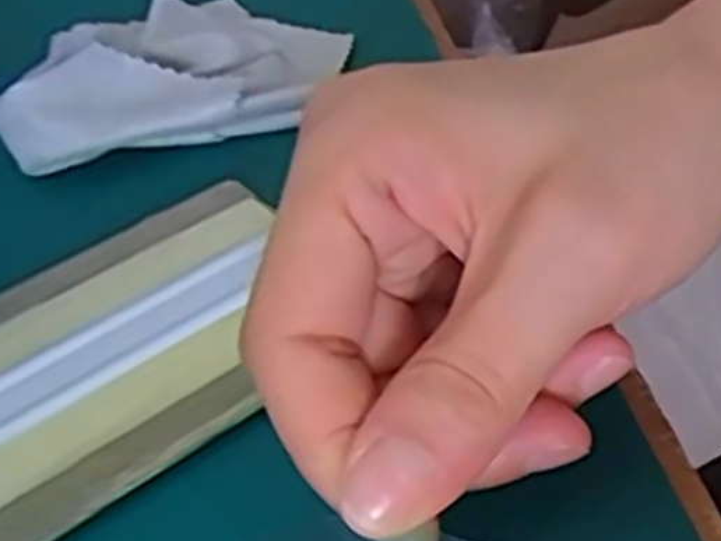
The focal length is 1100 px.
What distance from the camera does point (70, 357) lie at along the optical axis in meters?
0.25

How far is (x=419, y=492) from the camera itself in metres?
0.18

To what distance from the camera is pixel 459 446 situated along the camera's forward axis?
0.18 m

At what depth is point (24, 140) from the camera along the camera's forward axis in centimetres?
30.9

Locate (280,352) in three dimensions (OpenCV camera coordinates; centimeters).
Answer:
(-1.3, 1.4, 19.0)

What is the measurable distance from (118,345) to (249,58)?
0.389 ft

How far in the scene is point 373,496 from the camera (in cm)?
18.0

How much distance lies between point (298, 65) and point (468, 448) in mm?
192

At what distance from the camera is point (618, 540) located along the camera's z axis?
0.617 ft

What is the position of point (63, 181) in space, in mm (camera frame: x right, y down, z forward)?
(-79, -24, 320)

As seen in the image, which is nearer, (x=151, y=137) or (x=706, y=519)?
(x=706, y=519)

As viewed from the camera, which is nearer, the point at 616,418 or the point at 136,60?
the point at 616,418

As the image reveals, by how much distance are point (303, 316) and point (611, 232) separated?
0.175 feet

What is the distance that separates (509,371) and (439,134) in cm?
4.2

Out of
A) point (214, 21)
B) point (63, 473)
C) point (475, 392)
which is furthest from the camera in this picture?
point (214, 21)

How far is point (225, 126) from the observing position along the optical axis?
1.037 ft

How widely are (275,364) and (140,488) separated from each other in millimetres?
52

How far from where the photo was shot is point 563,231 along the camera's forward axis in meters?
0.18

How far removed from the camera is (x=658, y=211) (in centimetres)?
18.3

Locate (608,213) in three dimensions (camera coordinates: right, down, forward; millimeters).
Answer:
(41, -10, 178)

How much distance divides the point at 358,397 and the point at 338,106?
0.162 ft

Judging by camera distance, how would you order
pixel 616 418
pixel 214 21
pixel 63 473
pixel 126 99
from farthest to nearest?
pixel 214 21, pixel 126 99, pixel 63 473, pixel 616 418

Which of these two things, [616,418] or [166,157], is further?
[166,157]
